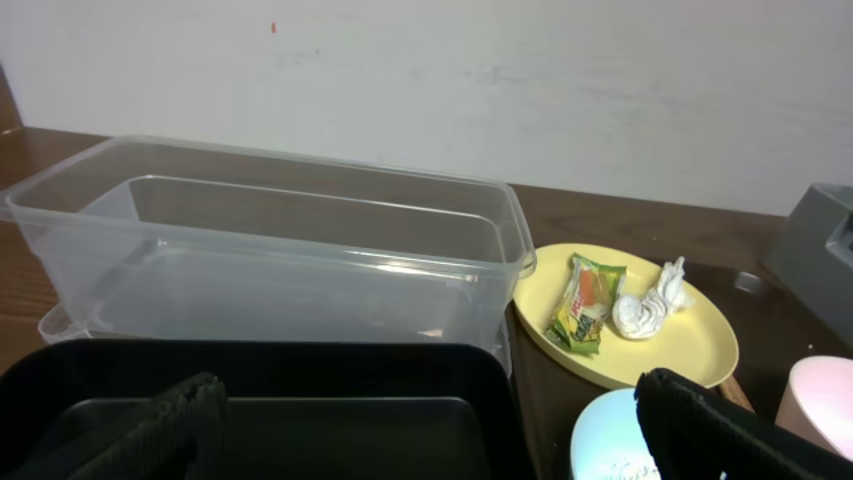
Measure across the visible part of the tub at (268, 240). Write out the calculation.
Actual size ≈ 29.5 cm
Opposite edges: (20, 229), (529, 270)
Size in the image = sqrt((529 - 20)^2 + (270 - 229)^2) = 511 px
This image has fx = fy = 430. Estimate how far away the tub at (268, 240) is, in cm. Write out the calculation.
Distance from the camera = focal length * actual size / size in the image = 430 * 29.5 / 511 = 24.8 cm
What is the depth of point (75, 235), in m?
0.25
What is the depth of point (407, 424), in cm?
26.9
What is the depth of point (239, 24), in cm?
52.1
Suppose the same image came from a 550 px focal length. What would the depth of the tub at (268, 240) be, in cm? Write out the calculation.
Distance from the camera = focal length * actual size / size in the image = 550 * 29.5 / 511 = 31.8 cm
